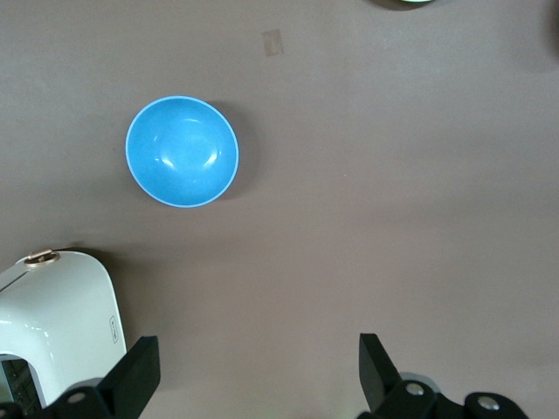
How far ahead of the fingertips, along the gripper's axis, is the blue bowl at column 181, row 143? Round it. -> 30 centimeters
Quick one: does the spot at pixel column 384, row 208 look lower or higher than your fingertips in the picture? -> Higher
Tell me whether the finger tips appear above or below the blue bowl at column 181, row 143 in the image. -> Below
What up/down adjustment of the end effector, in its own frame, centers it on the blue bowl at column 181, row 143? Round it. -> Up by 13 centimeters
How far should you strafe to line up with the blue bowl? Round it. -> Left by 12 centimeters
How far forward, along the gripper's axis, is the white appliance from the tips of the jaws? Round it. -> 20 centimeters
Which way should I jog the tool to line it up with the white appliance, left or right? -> Left
